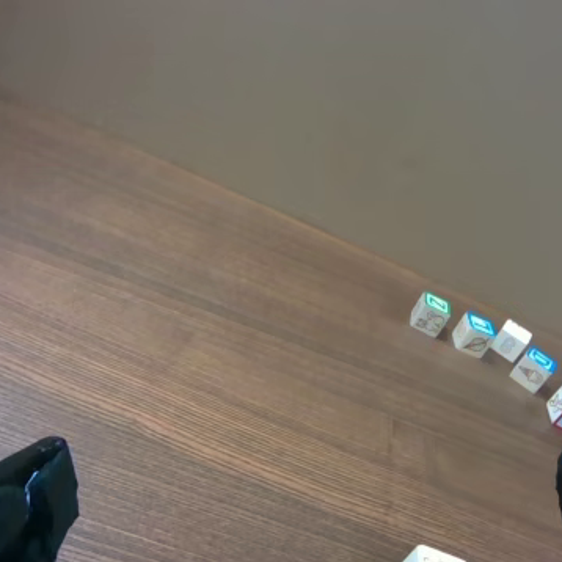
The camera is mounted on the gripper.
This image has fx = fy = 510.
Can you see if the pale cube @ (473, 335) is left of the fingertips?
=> no
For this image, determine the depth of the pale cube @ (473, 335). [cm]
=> 51.4
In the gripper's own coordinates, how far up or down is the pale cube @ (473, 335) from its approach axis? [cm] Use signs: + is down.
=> 20.0
